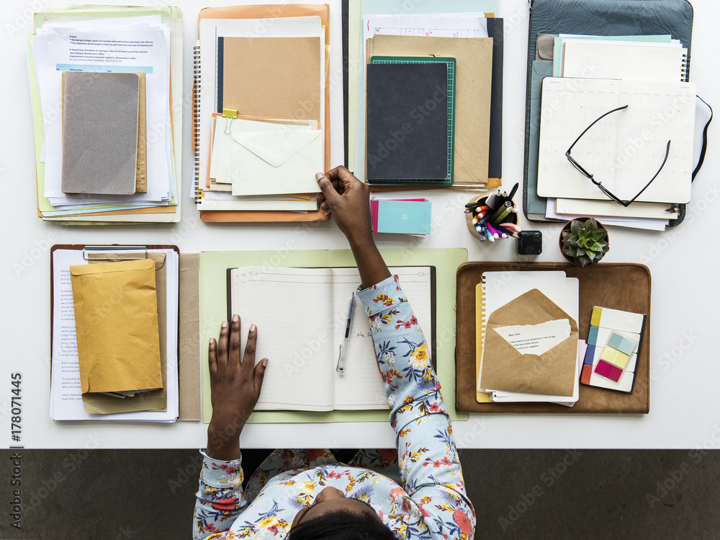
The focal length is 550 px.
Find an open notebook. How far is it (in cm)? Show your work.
Position in the image: (318, 333)
Endpoints: (229, 314), (432, 342)
Size in pixels = √((432 - 229)² + (342 - 314)²) = 205 px
True size ≈ 34.2 cm
Distance from the camera = focal length × true size / size in pixels = 550 × 34.2 / 205 = 91.8 cm
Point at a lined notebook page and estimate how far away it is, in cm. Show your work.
Position in the image: (361, 339)
Endpoints: (342, 408), (399, 267)
Size in pixels = √((399 - 342)² + (408 - 267)²) = 152 px
True size ≈ 25.6 cm
Distance from the camera = focal length × true size / size in pixels = 550 × 25.6 / 152 = 92.6 cm
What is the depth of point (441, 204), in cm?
93.2
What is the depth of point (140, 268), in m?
0.897
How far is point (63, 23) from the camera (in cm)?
91.2
